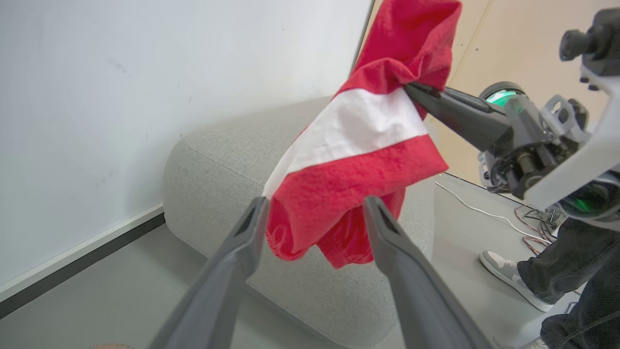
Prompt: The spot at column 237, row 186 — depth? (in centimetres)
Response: 42.2 cm.

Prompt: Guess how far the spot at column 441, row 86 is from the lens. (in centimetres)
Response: 17.1 cm.

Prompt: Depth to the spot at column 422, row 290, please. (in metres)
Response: 0.062 m.

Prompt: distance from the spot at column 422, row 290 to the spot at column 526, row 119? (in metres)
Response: 0.188 m.

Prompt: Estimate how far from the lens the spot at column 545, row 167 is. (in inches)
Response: 6.0 in.

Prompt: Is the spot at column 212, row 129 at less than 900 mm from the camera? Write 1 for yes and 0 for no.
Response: 1

